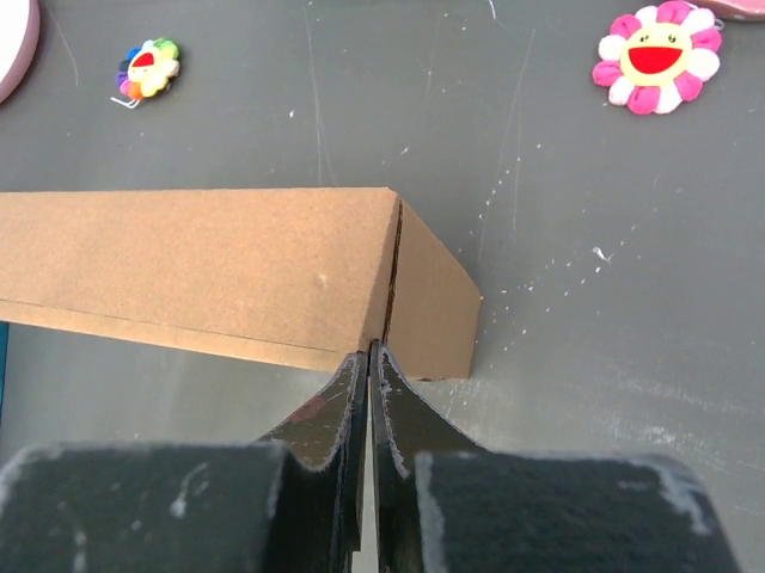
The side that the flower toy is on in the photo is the left.
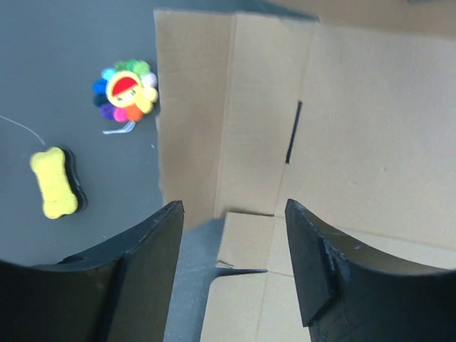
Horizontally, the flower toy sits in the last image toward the left.
